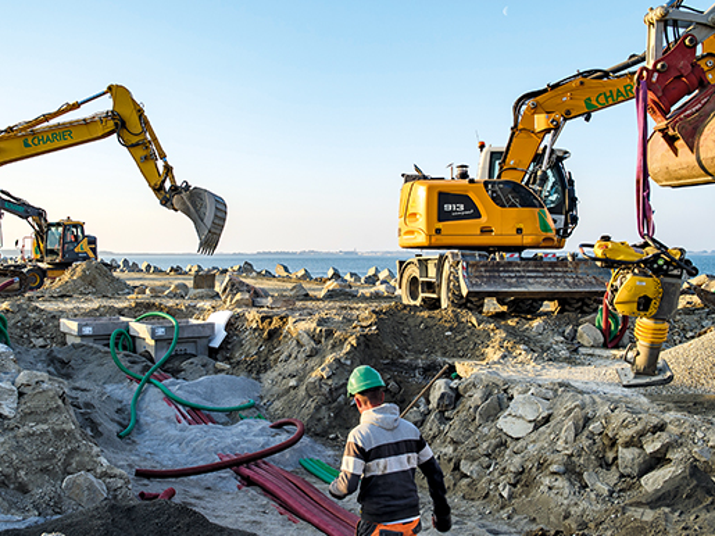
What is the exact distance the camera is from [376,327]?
30.1ft

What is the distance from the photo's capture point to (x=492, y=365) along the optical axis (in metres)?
7.95

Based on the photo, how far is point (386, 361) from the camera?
8.53 m

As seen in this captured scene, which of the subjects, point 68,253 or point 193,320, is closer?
point 193,320

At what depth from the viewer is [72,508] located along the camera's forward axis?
4472mm

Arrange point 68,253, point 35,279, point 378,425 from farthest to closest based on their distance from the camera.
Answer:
point 68,253
point 35,279
point 378,425

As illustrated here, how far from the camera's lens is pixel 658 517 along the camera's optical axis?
440cm

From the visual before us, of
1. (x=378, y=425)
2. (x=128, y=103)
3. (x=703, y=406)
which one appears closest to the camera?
(x=378, y=425)

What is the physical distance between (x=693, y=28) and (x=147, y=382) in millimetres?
7643

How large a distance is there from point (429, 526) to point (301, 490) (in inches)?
44.8

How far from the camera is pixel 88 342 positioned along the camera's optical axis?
1009cm

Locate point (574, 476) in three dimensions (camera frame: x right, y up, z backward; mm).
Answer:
(1739, -1680, -5101)

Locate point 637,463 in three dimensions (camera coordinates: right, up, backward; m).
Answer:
(2.14, -1.49, -4.85)

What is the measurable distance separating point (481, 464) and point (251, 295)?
895cm

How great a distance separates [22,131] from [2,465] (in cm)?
1219

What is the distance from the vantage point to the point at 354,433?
314 cm

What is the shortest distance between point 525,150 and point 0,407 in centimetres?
936

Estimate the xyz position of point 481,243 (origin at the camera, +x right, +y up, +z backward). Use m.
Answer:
(2.14, 0.42, -10.95)

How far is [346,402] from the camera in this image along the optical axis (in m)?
7.78

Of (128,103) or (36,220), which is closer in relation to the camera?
(128,103)

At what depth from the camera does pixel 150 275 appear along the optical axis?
37976 millimetres

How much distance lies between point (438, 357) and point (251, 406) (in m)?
2.70

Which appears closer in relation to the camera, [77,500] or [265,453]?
[77,500]
